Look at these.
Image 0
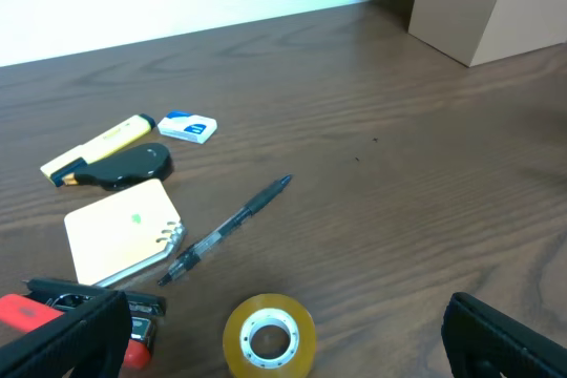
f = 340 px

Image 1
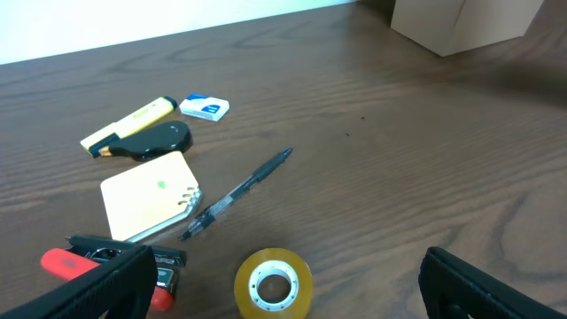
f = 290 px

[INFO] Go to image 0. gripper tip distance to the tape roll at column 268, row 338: 14 centimetres.
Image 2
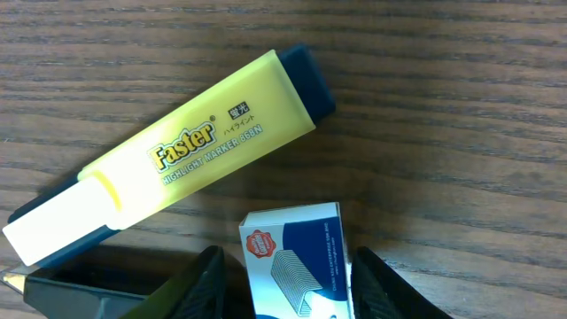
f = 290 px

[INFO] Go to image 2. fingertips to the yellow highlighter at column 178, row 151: Left by 3 centimetres; up by 4 centimetres; forward by 1 centimetre.
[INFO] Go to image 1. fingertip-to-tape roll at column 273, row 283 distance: 14 centimetres.
